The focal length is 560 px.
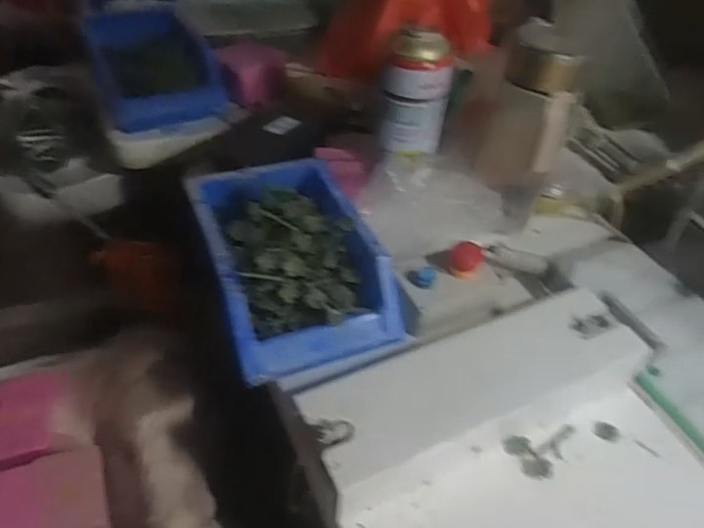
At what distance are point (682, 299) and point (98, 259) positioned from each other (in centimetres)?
51.8

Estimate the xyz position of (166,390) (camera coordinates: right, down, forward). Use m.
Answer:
(-0.157, 0.108, 0.477)

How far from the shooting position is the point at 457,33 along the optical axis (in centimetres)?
68.7

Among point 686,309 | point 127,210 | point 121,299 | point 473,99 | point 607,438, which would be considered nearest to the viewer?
point 607,438

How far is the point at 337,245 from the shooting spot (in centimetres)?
43.7

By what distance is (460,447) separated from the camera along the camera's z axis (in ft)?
1.251

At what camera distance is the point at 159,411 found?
45.9cm

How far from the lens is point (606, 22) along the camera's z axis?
0.638 m

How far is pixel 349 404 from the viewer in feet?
1.293

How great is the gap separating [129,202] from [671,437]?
0.607 meters

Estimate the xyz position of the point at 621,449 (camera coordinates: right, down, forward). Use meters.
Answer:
(0.192, 0.132, 0.400)

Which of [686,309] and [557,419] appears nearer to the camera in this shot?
[557,419]

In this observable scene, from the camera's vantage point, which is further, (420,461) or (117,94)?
(117,94)

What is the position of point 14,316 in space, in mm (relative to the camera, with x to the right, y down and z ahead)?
(-319, 49, 530)

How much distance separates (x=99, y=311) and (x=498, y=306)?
37.9cm

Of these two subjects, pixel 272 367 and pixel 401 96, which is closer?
pixel 272 367

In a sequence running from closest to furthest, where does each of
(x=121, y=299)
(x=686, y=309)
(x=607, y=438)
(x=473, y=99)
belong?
(x=607, y=438), (x=686, y=309), (x=121, y=299), (x=473, y=99)

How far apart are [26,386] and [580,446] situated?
46.3 cm

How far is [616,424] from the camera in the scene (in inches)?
16.07

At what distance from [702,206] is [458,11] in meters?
0.371

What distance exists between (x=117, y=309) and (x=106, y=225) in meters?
0.182

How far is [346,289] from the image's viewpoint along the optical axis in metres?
0.417

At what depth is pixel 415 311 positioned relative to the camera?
0.442 meters
